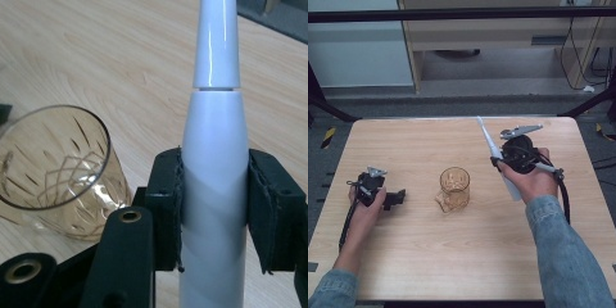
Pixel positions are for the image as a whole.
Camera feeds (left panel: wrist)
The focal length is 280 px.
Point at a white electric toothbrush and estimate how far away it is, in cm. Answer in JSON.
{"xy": [213, 159], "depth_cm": 8.8}
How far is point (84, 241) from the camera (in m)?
0.25
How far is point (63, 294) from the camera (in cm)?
6.0
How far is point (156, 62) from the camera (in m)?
0.36
